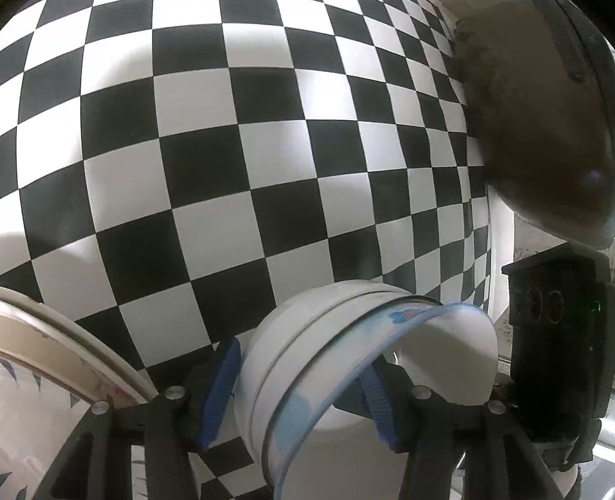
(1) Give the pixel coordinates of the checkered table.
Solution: (217, 156)
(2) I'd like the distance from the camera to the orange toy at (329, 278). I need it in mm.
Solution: I'd need a view that shows the orange toy, and this one doesn't.
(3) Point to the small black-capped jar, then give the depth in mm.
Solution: I don't see a small black-capped jar.
